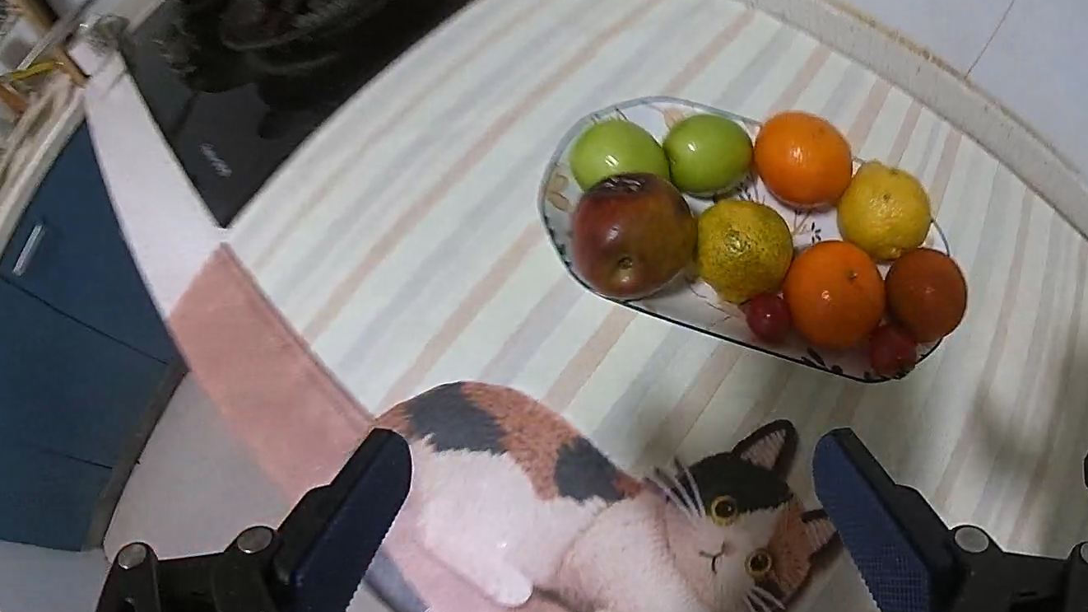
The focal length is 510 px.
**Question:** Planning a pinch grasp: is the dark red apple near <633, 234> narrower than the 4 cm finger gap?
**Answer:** No.

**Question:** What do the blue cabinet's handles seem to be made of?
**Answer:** Silvery metal

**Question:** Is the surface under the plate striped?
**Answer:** Yes, it's striped.

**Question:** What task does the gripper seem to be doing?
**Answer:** It seems to be getting ready to pick up fruit from a plate.

